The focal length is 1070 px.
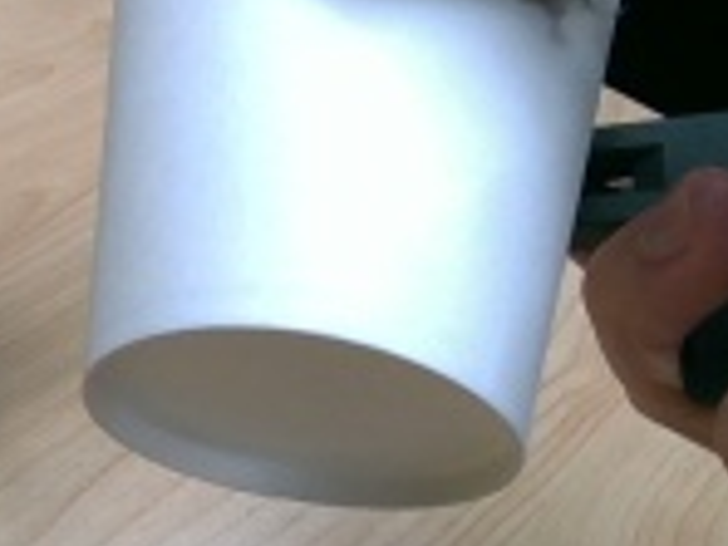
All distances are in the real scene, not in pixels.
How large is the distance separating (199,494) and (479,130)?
0.171 metres

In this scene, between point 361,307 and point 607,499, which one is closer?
point 361,307

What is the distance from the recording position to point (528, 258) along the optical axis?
0.129 meters

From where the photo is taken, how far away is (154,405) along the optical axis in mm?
135

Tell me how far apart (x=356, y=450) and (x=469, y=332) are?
0.094 ft

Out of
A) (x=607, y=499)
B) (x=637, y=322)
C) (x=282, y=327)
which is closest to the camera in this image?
(x=282, y=327)

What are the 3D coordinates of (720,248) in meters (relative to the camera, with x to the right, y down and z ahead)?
(0.049, -0.004, 0.164)

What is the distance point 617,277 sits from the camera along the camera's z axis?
0.576 ft

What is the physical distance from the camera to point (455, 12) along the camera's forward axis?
128mm

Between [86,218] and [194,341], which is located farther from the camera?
[86,218]

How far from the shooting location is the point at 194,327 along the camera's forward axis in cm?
11.6

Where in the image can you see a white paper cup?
[341,169]

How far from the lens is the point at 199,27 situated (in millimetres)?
130

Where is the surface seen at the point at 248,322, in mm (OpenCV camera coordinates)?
(-13, 5, 115)

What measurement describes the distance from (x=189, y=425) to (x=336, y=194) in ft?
0.134

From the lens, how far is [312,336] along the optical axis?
115 mm

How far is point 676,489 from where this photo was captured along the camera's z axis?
33.4cm

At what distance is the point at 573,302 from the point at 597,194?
0.201 metres
